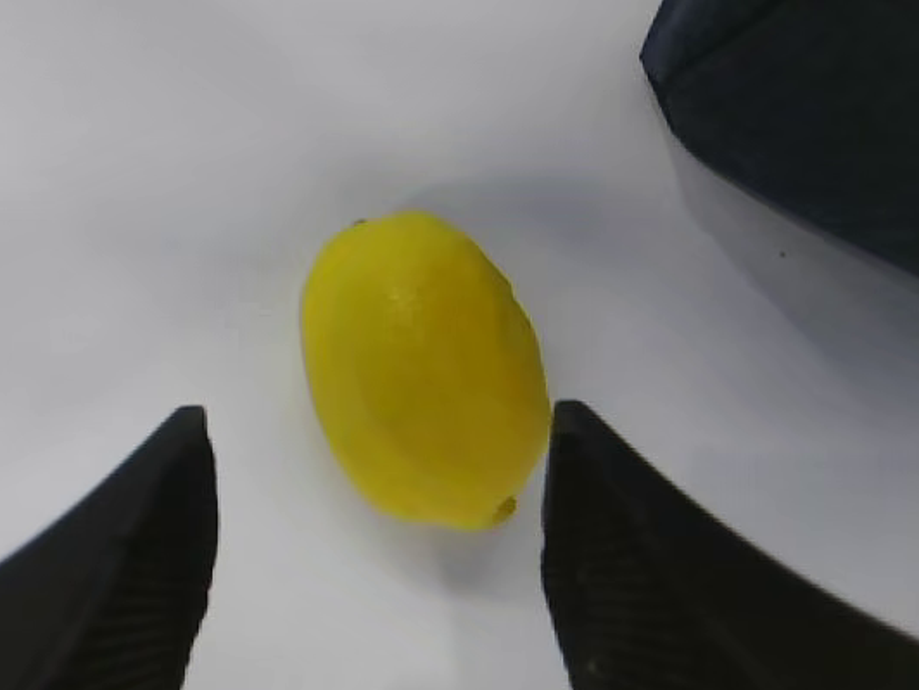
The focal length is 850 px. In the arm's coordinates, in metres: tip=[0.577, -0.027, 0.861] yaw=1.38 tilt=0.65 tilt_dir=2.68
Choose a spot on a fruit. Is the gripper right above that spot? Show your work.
Fruit: pixel (425, 369)
Going straight down, the gripper lands at: (295, 458)
Offset right in the image ≈ 0.019 m
Offset up in the image ≈ 0.017 m
Image right, in the arm's axes = (cos(yaw), sin(yaw)) = (cos(1.38), sin(1.38)) = (0.190, 0.982)
Image up, in the arm's axes = (-sin(yaw), cos(yaw)) = (-0.982, 0.190)
Move = offset right × image right + offset up × image up = 0.019 × (0.190, 0.982) + 0.017 × (-0.982, 0.190) = (-0.013, 0.022) m
New position = tip + move = (0.577, -0.027) + (-0.013, 0.022) = (0.564, -0.005) m
Length of the move = √((-0.013)² + 0.022²) = 0.026 m
Lined up (within 0.02 m)? 0.026 ≥ 0.02, so no
